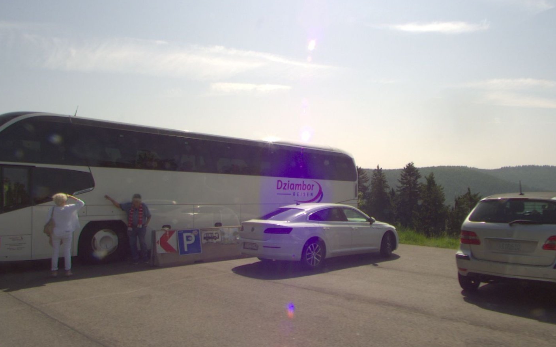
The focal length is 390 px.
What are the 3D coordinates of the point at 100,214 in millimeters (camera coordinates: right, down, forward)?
(-4185, 937, 9290)

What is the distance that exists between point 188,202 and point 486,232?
7596 millimetres

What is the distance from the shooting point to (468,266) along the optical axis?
19.1ft

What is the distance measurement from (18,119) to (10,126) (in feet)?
0.65

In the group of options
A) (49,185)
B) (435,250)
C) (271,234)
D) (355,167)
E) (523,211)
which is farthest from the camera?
(355,167)

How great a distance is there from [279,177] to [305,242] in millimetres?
5022

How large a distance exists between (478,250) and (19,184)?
33.5 ft

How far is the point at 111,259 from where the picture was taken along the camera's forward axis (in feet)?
31.0

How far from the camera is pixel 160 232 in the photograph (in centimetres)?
910

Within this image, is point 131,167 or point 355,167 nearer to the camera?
point 131,167

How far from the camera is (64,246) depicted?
25.9 feet

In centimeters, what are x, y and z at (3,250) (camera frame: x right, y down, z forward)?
(-557, 153, 806)

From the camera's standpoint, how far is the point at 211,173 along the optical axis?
11.3 meters

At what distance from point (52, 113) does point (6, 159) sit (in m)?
1.40

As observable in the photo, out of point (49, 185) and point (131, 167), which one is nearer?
point (49, 185)

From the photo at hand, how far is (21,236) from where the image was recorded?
27.1 ft

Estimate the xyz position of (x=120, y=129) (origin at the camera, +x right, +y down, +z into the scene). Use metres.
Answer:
(-3.84, -1.03, 9.70)

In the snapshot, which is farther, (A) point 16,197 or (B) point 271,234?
(A) point 16,197

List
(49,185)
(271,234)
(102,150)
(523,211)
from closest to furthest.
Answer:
(523,211), (271,234), (49,185), (102,150)

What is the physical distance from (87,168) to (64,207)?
1519 mm

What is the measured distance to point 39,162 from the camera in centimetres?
855

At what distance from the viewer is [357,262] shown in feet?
31.2

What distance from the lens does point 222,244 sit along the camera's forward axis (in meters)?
10.1
